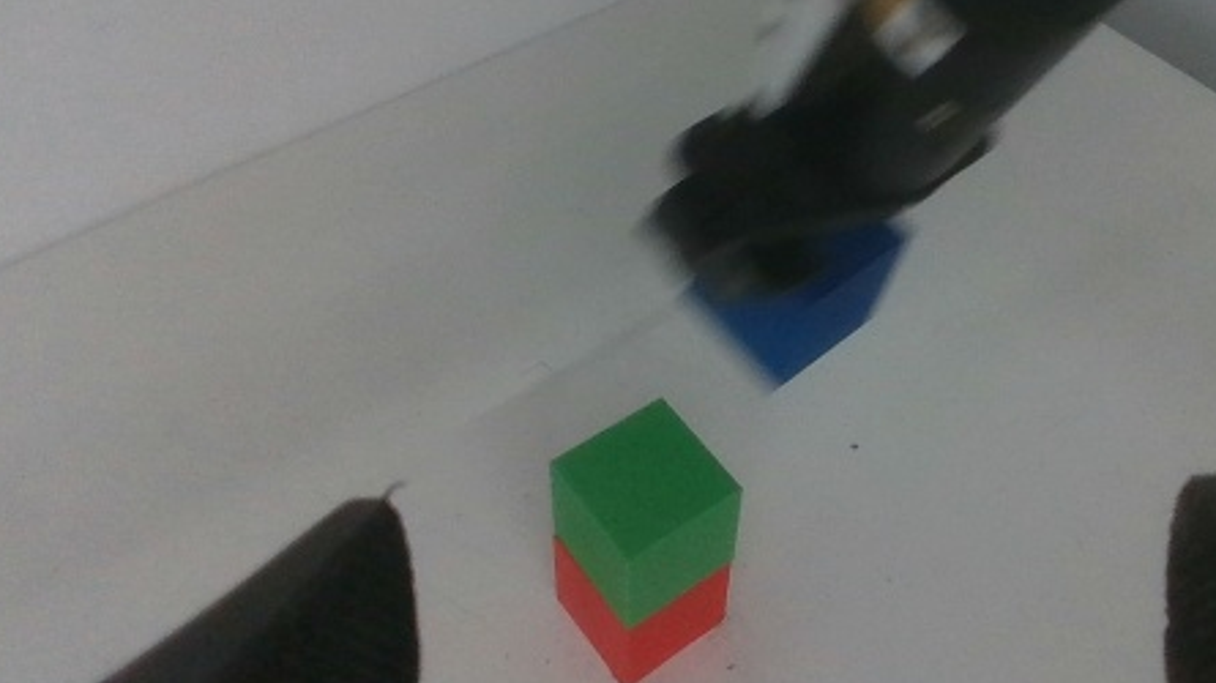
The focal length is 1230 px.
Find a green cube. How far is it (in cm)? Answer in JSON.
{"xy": [648, 495], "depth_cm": 43.3}
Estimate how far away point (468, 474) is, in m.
0.559
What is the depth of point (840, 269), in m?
0.376
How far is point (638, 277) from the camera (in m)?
0.642
